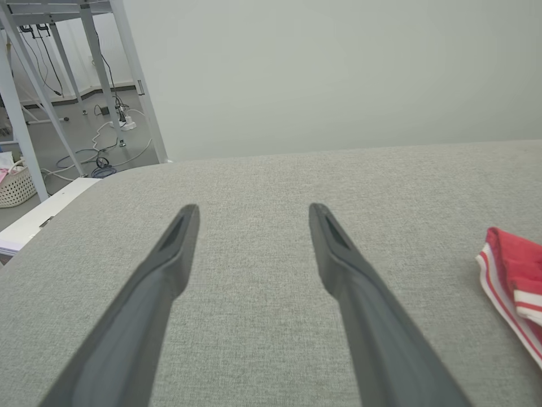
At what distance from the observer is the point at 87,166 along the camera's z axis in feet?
4.412

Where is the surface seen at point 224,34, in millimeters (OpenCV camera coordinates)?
(-96, -358, 558)

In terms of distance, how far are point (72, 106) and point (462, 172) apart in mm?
3044

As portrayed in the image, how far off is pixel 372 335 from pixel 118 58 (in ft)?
9.449

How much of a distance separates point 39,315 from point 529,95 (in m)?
0.939

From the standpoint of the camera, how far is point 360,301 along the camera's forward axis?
0.072 meters

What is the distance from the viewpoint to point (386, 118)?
66.3 centimetres

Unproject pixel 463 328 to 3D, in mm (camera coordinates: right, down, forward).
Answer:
(133, 87, 202)

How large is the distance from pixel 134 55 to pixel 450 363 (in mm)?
730

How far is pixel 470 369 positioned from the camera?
0.182 m

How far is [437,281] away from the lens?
0.759ft

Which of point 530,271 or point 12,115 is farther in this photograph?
point 12,115

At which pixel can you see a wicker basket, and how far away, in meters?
(2,184), 0.993 meters

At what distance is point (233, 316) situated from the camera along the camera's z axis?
0.217 metres

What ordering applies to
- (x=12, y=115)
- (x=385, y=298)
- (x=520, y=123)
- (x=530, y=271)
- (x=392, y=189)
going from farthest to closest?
(x=12, y=115)
(x=520, y=123)
(x=392, y=189)
(x=530, y=271)
(x=385, y=298)

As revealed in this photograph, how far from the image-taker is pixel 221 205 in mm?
332

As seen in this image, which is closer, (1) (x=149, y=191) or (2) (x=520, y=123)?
(1) (x=149, y=191)

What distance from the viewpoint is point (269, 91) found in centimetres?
62.9
